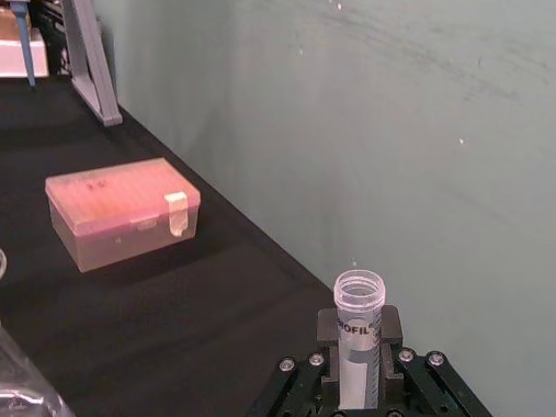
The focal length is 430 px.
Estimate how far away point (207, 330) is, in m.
0.352
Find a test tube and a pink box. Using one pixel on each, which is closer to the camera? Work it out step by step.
Test tube: pixel (365, 330), depth ≈ 14.5 cm
Pink box: pixel (116, 213), depth ≈ 37.3 cm
Compare the depths: 14.5 < 37.3
Answer: test tube
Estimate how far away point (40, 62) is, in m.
1.391
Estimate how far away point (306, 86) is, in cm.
88.2
